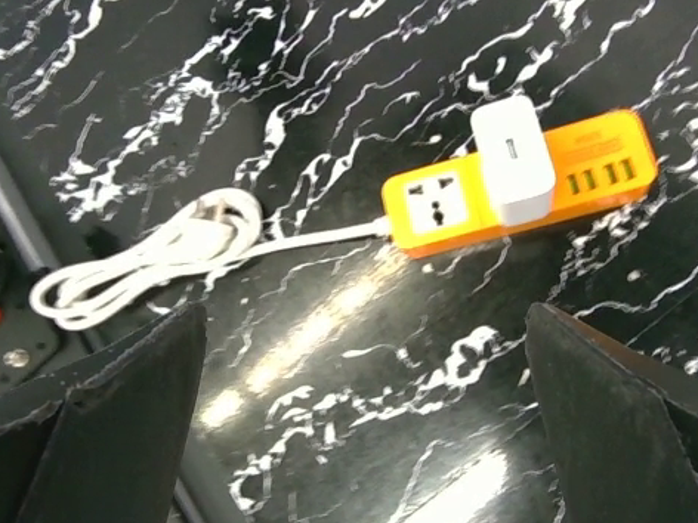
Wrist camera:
Where should a robot be, left or right of the white charger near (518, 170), to push it away from the side edge of the picture it's nearest?
Answer:
Right
Suppose a toy car drives from the white charger straight to the photo's right side. Does it have to cross the middle of the photo?
Answer:
No
